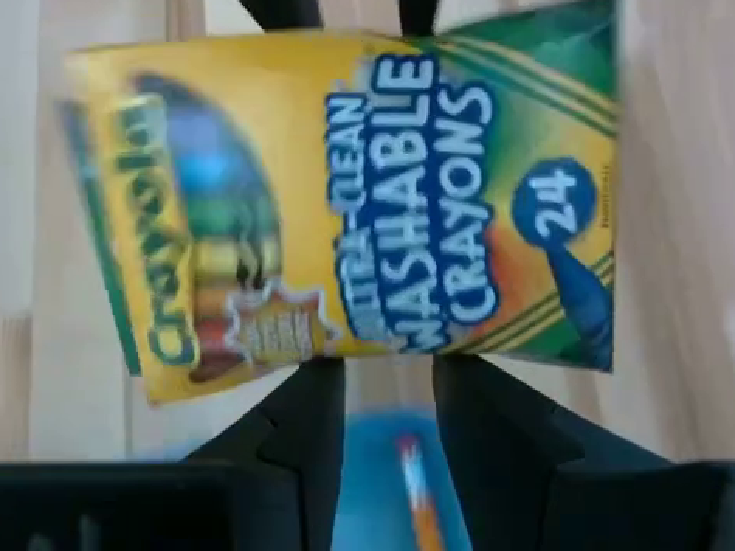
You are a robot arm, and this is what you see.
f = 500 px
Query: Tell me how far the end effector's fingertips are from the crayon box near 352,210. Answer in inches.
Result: around 1.9 inches
